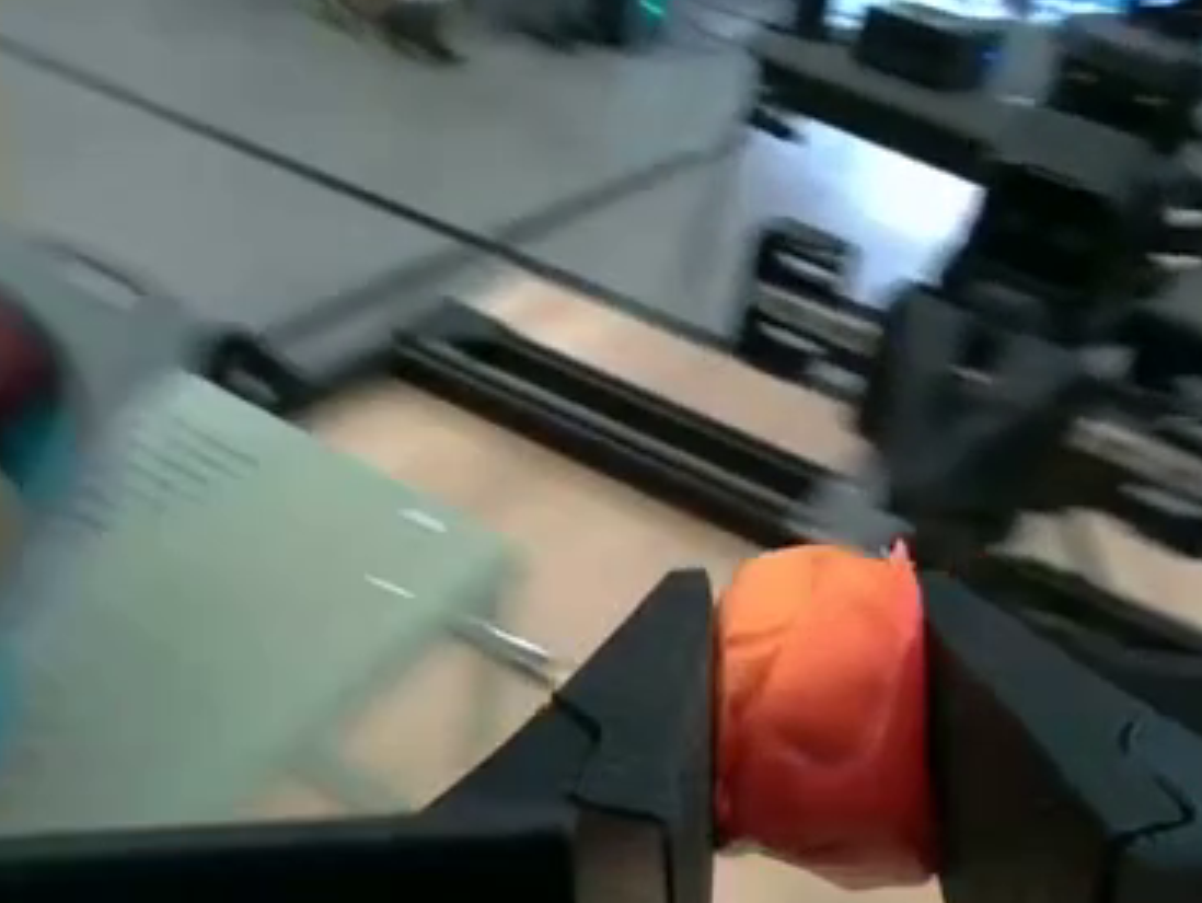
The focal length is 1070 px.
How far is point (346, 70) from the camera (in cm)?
375.1
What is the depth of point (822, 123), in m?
1.080
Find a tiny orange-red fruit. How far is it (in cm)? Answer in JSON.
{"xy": [825, 707], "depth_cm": 8.7}
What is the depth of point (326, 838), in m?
0.036
